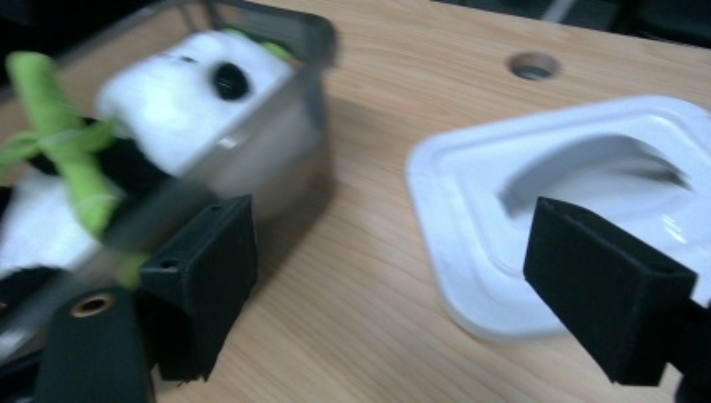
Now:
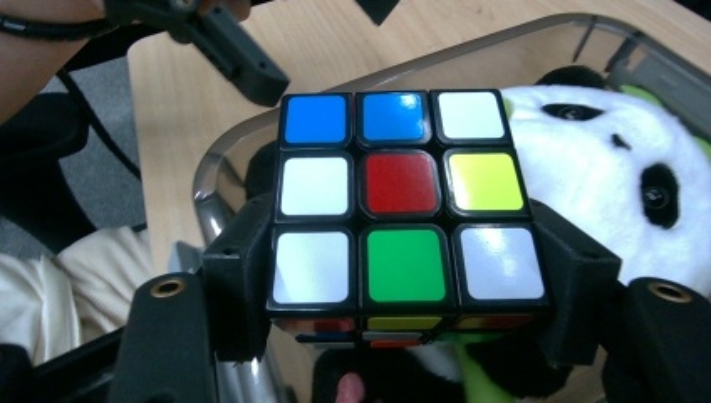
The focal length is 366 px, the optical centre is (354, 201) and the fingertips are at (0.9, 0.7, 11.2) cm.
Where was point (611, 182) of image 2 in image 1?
[180, 85]
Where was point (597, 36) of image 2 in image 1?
[190, 9]
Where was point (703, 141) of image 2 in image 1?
[271, 44]
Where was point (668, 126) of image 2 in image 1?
[223, 40]
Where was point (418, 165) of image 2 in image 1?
out of view
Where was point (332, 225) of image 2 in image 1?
out of view
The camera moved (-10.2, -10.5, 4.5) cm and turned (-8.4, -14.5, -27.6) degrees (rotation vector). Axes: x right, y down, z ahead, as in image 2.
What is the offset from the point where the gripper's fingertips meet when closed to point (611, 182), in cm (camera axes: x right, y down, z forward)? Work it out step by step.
In image 1: (180, 85)
Lens distortion: small
Corrected for the turn = (180, 85) rotated by (8.4, 14.5, 27.6) degrees = (356, -14)
Shift in x = 356 − 611 = -255 px
Pixels from centre = 356 − 354 = 2 px
Depth = (focal length × move right − pixels from centre × move ahead) / shift = (366 × (-10.2) − 2 × 4.5) / (-255) = (-3733.2 − 9) / (-255) = -3742.2 / (-255) = 14.7 cm
Right of the camera = (x − centre x) × depth / focal length = (611 − 354) × 14.7 / 366 = 10.3 cm
Down from the camera = (y − centre y) × depth / focal length = (182 − 201) × 14.7 / 366 = -0.8 cm
From the fingertips = (right, down, depth) − fingertips = (10.3, -0.8, 14.7) − (0.9, 0.7, 11.2) = (9.4, -1.5, 3.5) cm
Would the fingertips close on that exact spot? no
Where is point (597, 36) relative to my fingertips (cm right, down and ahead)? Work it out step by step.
In image 1: (190, 9)
Lens distortion: small
Corrected for the turn = (190, 9) rotated by (8.4, 14.5, 27.6) degrees = (401, -90)
Shift in x = 401 − 597 = -196 px
Pixels from centre = 401 − 354 = 47 px
Depth = (focal length × move right − pixels from centre × move ahead) / shift = (366 × (-10.2) − 47 × 4.5) / (-196) = (-3733.2 − 211.5) / (-196) = -3944.7 / (-196) = 20.1 cm
Right of the camera ≈ 13.5 cm
Down from the camera ≈ -9.2 cm
From the fingertips = (right, down, depth) − fingertips = (13.5, -9.2, 20.1) − (0.9, 0.7, 11.2) = (12.6, -9.9, 8.9) cm
Would the fingertips close on that exact spot? no
